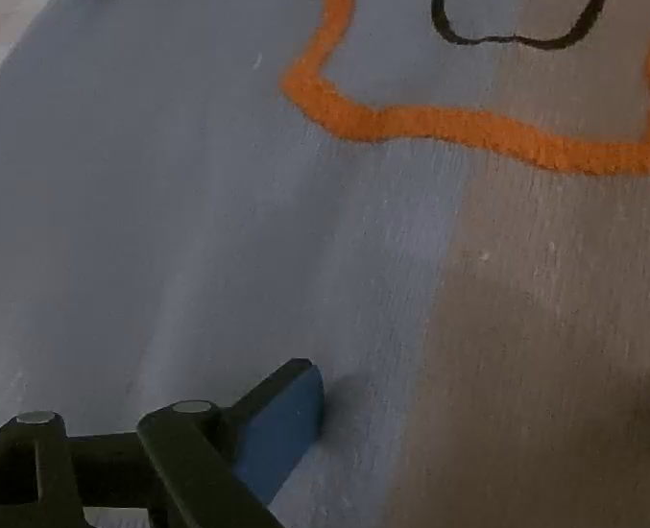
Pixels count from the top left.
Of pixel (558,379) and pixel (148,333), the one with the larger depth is pixel (148,333).
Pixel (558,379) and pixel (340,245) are 6 centimetres apart.
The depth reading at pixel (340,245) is 18 centimetres.
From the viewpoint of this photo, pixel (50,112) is 25 centimetres away.
